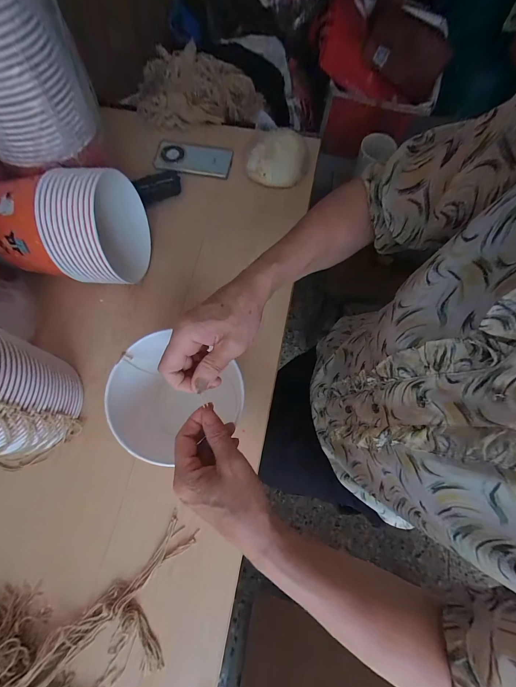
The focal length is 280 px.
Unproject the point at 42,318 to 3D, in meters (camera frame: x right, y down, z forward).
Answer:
(-0.370, -0.036, 0.480)

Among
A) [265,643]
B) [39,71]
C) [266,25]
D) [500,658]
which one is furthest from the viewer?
[266,25]

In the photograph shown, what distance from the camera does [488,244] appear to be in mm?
234

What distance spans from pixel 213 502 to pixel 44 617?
1.167 feet

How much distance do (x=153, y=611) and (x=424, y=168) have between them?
62.2cm

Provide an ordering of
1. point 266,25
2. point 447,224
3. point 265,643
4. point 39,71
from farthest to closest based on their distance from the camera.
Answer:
point 266,25, point 265,643, point 39,71, point 447,224

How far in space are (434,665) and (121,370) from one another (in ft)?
1.361

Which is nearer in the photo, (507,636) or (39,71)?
(507,636)

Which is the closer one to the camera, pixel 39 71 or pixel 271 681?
pixel 39 71

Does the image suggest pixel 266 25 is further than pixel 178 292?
Yes

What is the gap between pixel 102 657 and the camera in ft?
1.037

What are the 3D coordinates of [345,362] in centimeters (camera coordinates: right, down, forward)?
(14.4, 3.8, 45.7)

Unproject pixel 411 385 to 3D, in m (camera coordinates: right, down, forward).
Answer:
(0.149, 0.045, 0.268)

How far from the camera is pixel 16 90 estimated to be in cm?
37.6

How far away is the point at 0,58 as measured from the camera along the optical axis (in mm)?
350

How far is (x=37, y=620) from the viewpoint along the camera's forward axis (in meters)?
0.326

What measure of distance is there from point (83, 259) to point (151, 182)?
0.855 ft

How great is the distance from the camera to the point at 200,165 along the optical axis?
24.12 inches

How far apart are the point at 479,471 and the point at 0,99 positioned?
0.656 metres

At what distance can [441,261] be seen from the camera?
0.857 ft

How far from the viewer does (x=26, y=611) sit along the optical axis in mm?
332

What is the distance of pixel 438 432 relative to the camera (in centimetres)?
23.6

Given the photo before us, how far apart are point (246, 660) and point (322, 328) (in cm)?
93.0
